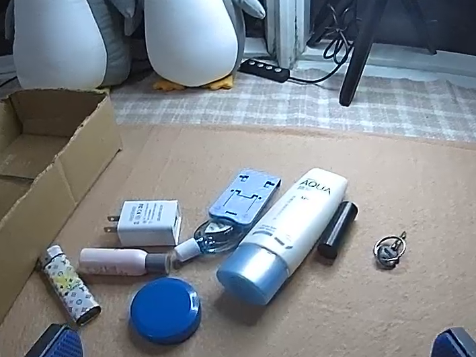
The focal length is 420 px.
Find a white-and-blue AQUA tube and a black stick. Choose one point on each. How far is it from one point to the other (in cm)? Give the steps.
White-and-blue AQUA tube: at (286, 236), depth ≈ 29.9 cm
Black stick: at (336, 230), depth ≈ 31.9 cm
Offset across the image ≈ 4.1 cm
Depth offset = 31.9 - 29.9 = 2.0 cm
Total distance = √(offset across the image² + depth offset²) = √(4.1² + 2.0²) = 4.6 cm
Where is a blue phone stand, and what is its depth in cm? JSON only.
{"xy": [243, 200], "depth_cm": 34.4}
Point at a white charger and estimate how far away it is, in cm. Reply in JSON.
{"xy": [148, 223], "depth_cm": 32.1}
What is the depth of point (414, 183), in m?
0.38
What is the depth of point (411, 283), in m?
0.30
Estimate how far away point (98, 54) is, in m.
0.48
